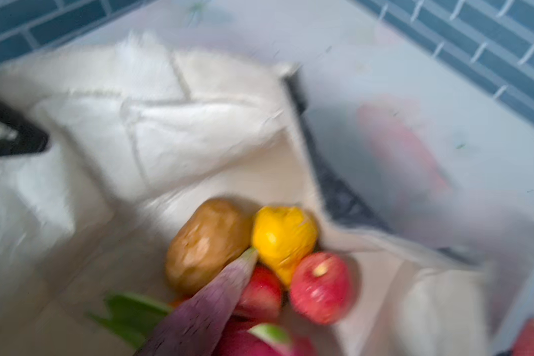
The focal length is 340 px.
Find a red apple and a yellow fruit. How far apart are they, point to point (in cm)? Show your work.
Red apple: at (318, 285), depth ≈ 30.5 cm
Yellow fruit: at (284, 236), depth ≈ 32.5 cm
Gap in the image plane ≈ 5.0 cm
Depth gap = 32.5 - 30.5 = 2.0 cm
Distance = √(gap in the image plane² + depth gap²) = √(5.0² + 2.0²) = 5.4 cm
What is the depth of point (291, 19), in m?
0.59
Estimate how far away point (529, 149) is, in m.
0.51
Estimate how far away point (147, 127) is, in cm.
21.8
